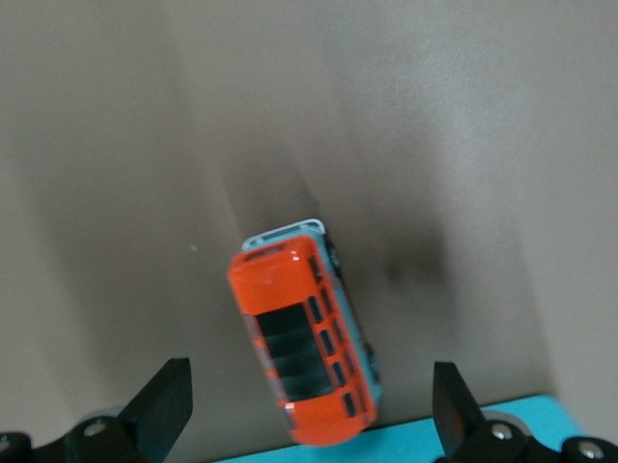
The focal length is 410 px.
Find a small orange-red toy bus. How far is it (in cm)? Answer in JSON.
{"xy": [313, 352], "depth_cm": 19.9}
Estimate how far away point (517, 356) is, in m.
0.242
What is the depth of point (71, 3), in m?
0.232
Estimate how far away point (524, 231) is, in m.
0.228
